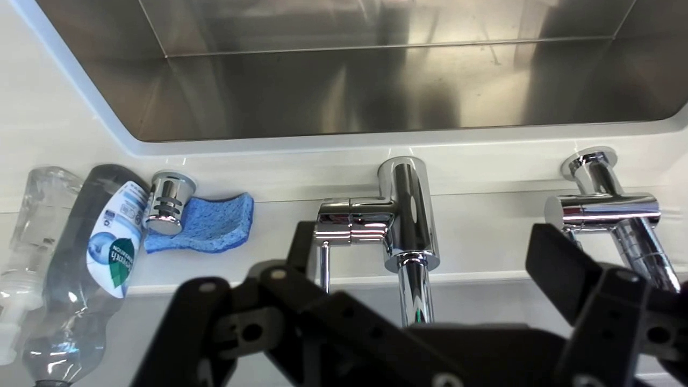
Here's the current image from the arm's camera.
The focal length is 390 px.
In camera coordinates, the chrome cap at (171, 201) has a depth of 15.8 inches.
Looking through the camera, the soap bottle at (110, 237) is about 14.5 inches away.
Between the soap bottle at (110, 237) and the tall tap at (410, 215), the distance is 11.1 inches.
The z-distance from the camera to the spot at pixel (454, 169) is 16.9 inches.
